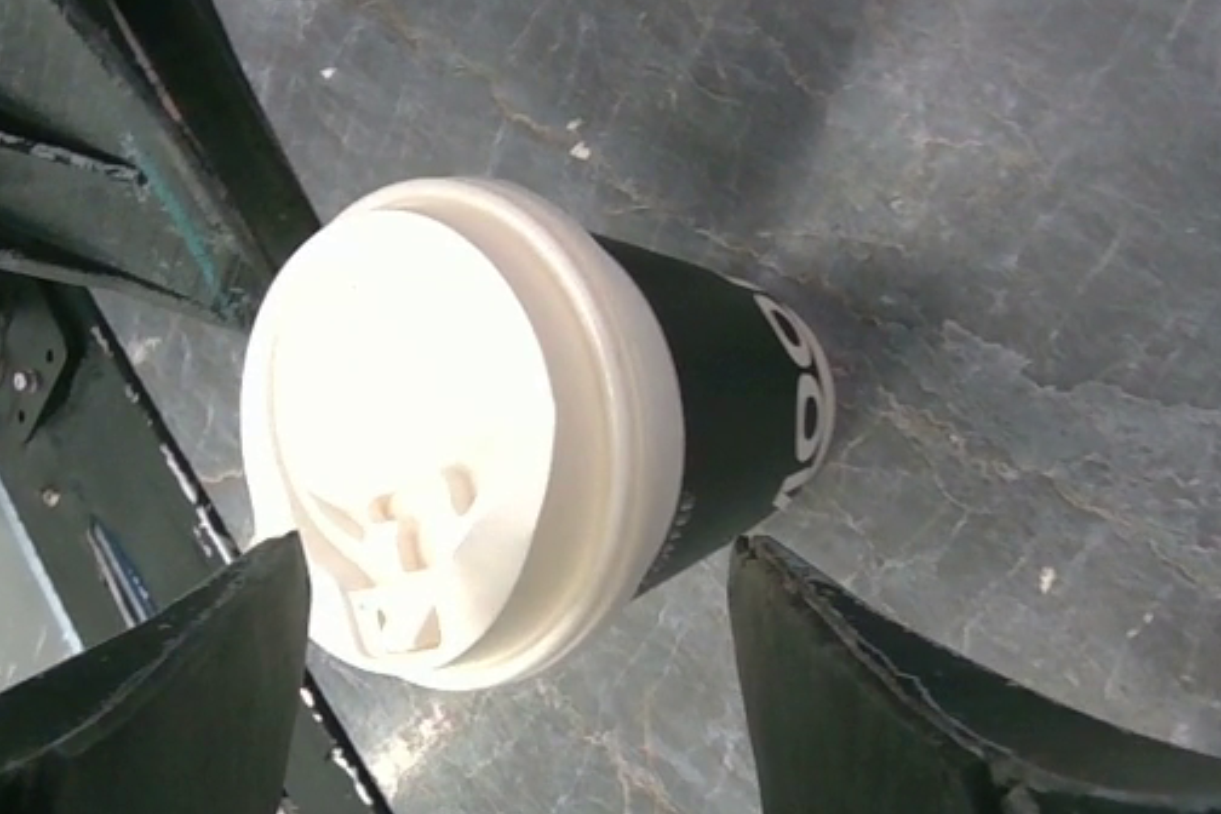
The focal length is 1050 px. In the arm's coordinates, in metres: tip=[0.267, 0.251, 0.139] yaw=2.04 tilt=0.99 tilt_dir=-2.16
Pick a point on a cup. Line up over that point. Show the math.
Cup: at (536, 400)
Going straight down, the gripper lands at: (548, 549)
Error right in the picture ≈ -0.001 m
Error up in the picture ≈ 0.022 m
Picture right, in the arm's axes = (cos(yaw), sin(yaw)) = (cos(2.04), sin(2.04)) = (-0.452, 0.892)
Picture up, in the arm's axes = (-sin(yaw), cos(yaw)) = (-0.892, -0.452)
Move = error right × picture right + error up × picture up = -0.001 × (-0.452, 0.892) + 0.022 × (-0.892, -0.452) = (-0.019, -0.011) m
Goal = tip + move = (0.267, 0.251) + (-0.019, -0.011) = (0.248, 0.240) m
Distance to move = √((-0.019)² + (-0.011)²) = 0.022 m
Lined up already (within 0.02 m)? 0.022 ≥ 0.02, so no
